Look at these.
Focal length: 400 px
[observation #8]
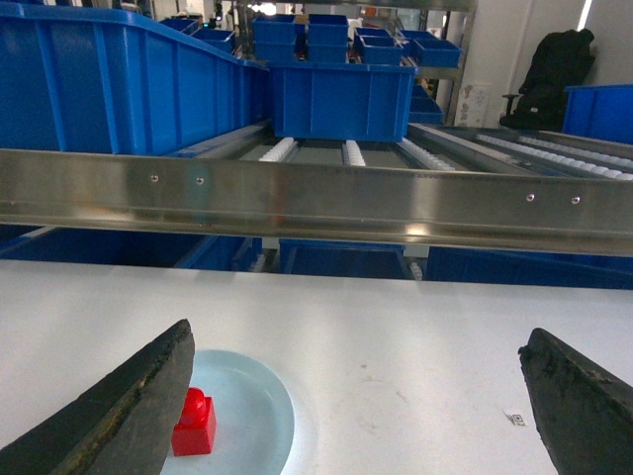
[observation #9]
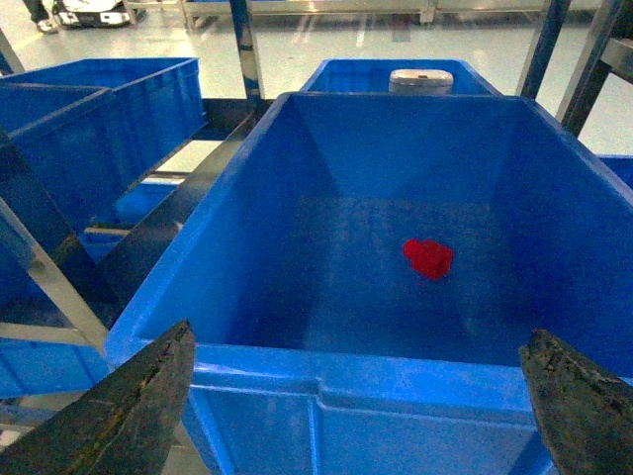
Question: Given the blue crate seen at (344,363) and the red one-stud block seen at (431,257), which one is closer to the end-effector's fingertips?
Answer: blue crate

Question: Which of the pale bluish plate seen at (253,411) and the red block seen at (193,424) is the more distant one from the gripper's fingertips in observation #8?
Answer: pale bluish plate

